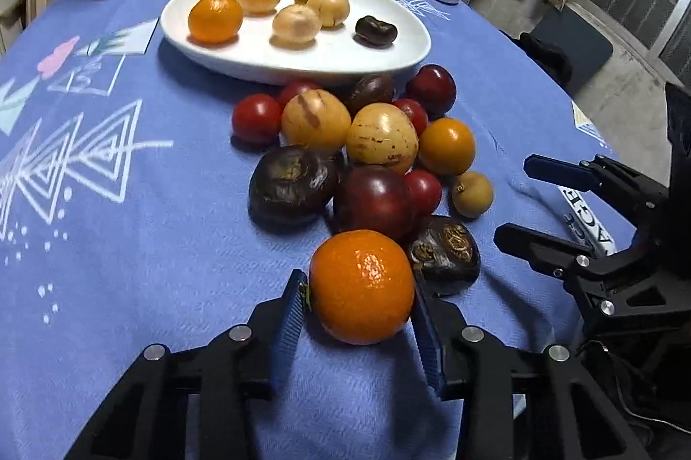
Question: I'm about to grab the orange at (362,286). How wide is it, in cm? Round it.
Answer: 4 centimetres

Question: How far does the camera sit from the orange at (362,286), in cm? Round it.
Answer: 10 centimetres

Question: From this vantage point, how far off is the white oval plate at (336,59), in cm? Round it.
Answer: 24 centimetres

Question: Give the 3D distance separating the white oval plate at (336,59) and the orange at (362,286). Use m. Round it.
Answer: 0.21 metres

